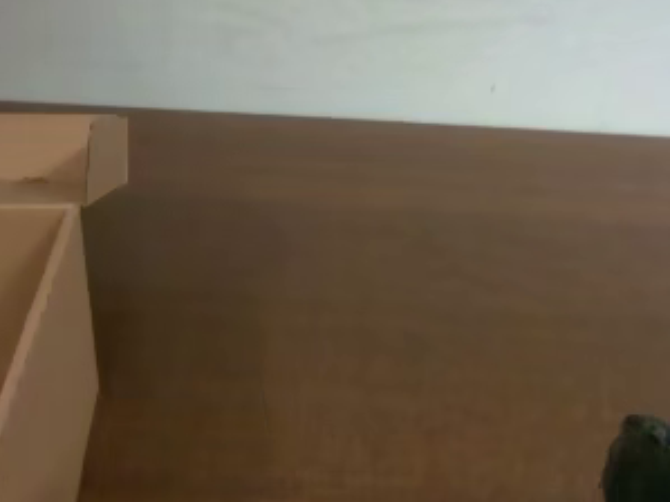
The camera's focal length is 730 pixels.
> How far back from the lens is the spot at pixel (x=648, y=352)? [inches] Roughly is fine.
16 in
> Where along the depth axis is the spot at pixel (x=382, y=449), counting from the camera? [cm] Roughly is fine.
33 cm
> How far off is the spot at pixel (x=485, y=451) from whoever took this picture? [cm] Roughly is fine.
33 cm
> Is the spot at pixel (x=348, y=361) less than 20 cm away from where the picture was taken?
no
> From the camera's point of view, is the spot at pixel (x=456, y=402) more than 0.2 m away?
yes
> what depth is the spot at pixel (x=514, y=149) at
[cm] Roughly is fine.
60 cm
